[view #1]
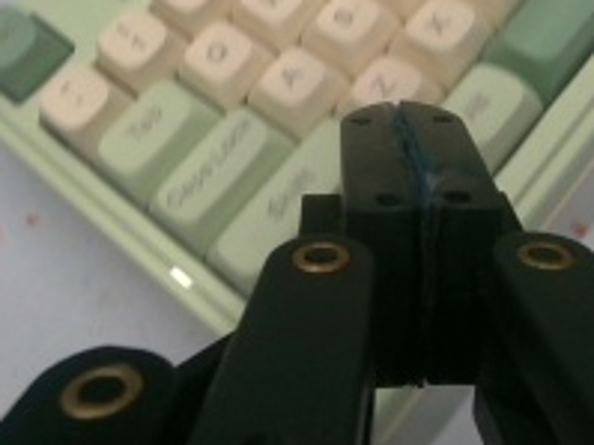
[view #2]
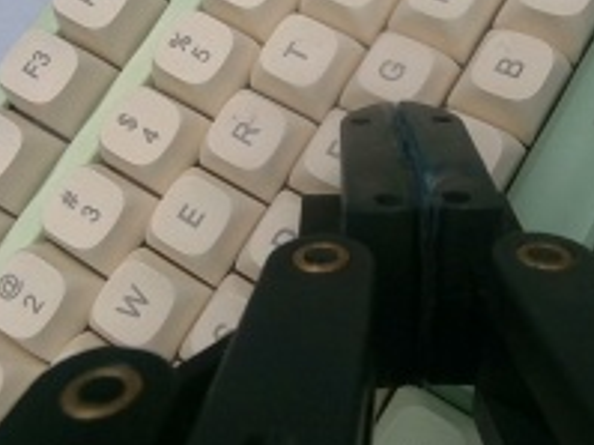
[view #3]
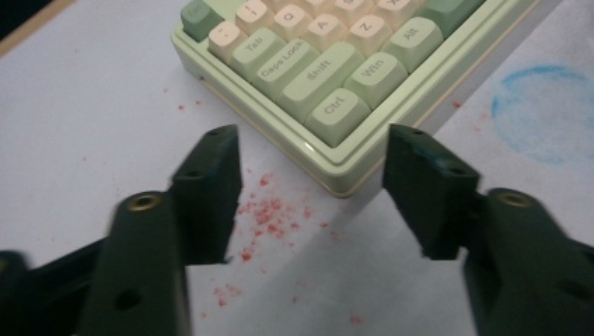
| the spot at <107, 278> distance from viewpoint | 0.055 m |
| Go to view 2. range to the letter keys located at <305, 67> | 0.144 m |
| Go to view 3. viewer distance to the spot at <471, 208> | 0.082 m |
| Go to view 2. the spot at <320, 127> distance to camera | 0.144 m |
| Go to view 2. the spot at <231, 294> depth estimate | 0.132 m |
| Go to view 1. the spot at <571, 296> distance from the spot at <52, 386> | 0.054 m |
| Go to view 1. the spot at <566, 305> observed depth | 0.067 m |
